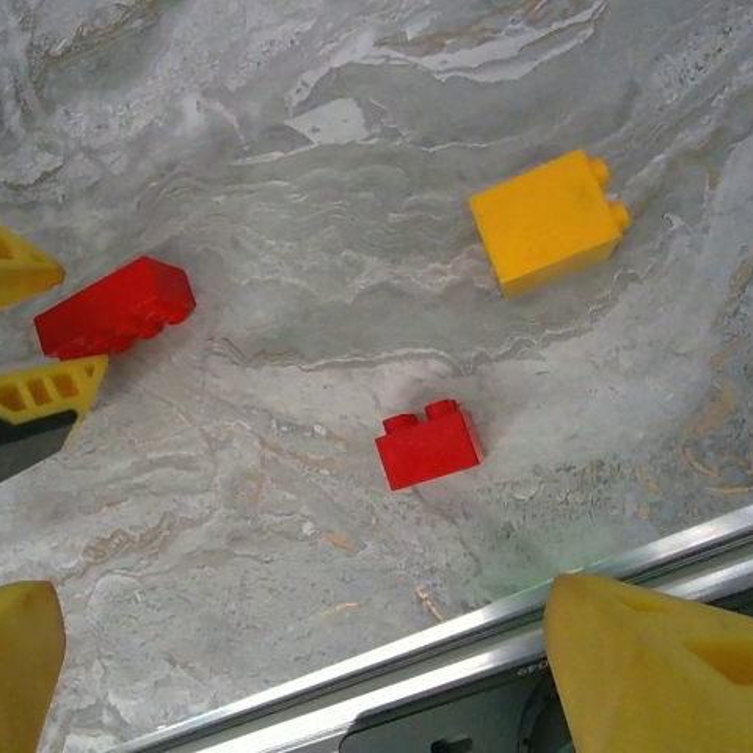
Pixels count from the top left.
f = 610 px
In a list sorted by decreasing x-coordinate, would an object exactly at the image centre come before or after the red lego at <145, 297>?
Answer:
before
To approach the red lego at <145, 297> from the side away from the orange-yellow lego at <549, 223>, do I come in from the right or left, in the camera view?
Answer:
left
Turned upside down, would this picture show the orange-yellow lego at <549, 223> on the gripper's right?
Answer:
no
